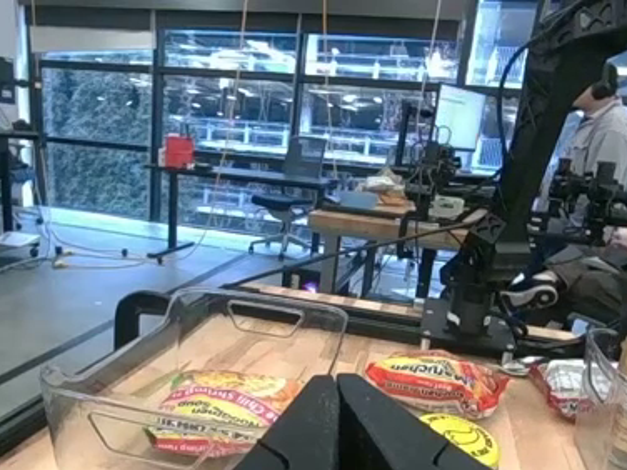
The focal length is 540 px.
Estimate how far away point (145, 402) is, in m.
0.528
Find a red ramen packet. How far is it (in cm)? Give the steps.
Position in the image: (442, 384)
Edge pixels: (376, 361), (497, 404)
Size in pixels = √((497 − 376)² + (404 − 361)²) = 128 px
Actual size ≈ 12.9 cm
Depth = focal length × actual size ÷ size in pixels = 540 × 12.9 ÷ 128 = 54.4 cm
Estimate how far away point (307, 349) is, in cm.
71.5
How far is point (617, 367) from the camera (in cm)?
49.1
